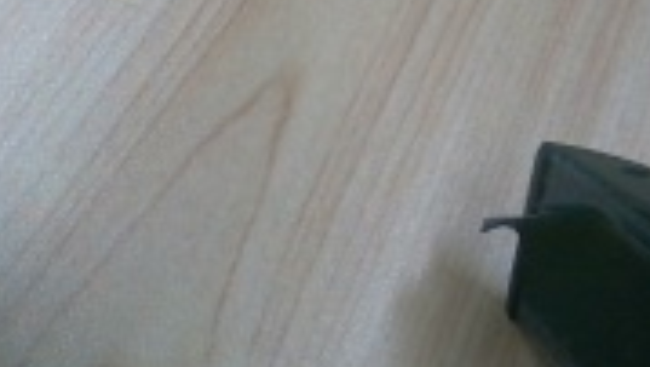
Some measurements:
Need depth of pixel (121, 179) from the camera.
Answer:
Looks like 4.2 in.
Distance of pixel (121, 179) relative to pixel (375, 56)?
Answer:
Close to 1.7 in.
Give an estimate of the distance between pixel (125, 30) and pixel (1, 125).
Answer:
Just about 0.9 in.
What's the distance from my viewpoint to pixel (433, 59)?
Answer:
About 4.9 in from the camera.
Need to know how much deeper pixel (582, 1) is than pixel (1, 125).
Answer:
I'd say 1.1 in.
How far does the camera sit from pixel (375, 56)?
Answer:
4.9 in or so.
